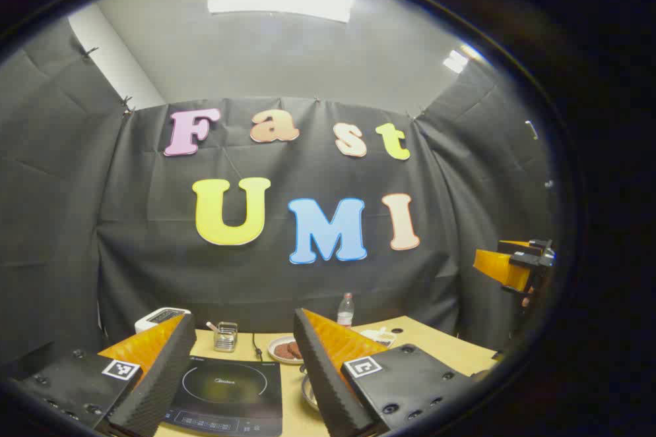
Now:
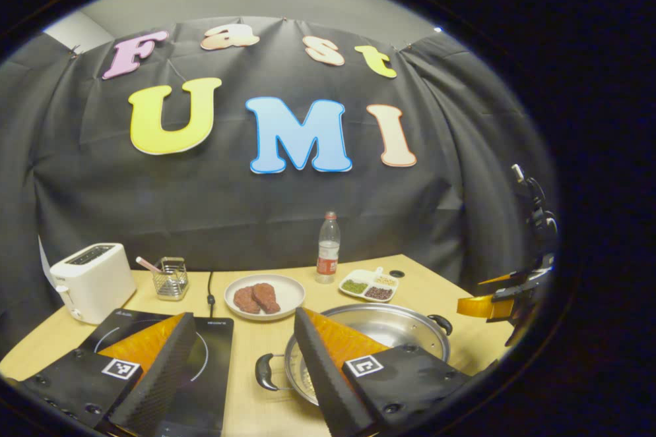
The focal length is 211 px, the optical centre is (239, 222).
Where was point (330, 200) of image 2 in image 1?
[348, 281]
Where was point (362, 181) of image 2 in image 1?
[374, 264]
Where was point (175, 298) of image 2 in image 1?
[229, 350]
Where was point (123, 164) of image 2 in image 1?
[187, 244]
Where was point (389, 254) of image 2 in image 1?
[393, 316]
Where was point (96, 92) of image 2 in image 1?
[160, 169]
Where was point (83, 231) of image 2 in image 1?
[144, 294]
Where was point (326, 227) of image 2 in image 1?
[344, 303]
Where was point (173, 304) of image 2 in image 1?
[227, 354]
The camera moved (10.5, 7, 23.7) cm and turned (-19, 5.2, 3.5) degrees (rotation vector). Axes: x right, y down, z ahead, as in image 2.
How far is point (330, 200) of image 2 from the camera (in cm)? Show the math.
Match in image 1: (348, 281)
Lens distortion: too large to triangulate
Depth ≈ 69.7 cm
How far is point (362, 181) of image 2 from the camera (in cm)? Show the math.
Match in image 1: (374, 264)
Lens distortion: too large to triangulate
Depth ≈ 67.6 cm
